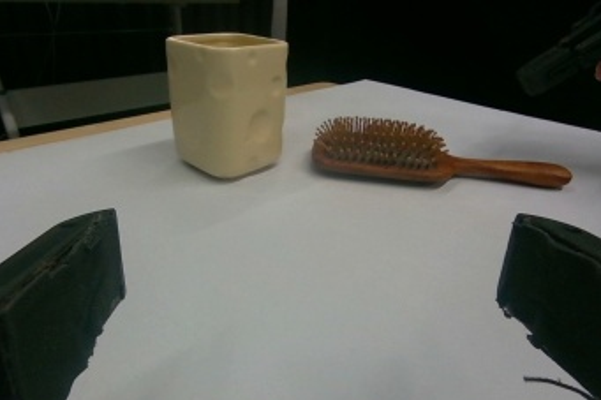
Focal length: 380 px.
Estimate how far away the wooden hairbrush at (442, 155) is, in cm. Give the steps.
Physical size ≈ 23.6 cm
Edges: (313, 140), (567, 170)
Size in pixels = √((567 − 313)² + (170 − 140)²) = 256 px
Depth = focal length × physical size / size in pixels = 380 × 23.6 / 256 = 35.0 cm
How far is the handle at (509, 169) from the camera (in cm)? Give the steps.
Physical size ≈ 10.4 cm
Edges: (453, 162), (570, 178)
Size in pixels = √((570 − 453)² + (178 − 162)²) = 118 px
Depth = focal length × physical size / size in pixels = 380 × 10.4 / 118 = 33.5 cm
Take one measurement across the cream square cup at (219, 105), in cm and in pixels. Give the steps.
Physical size ≈ 9.9 cm
Edges: (171, 105), (284, 105)
Size in pixels = 284 − 171 = 113 px
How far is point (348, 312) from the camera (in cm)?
21.0
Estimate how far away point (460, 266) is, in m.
0.25
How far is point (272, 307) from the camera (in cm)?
21.1
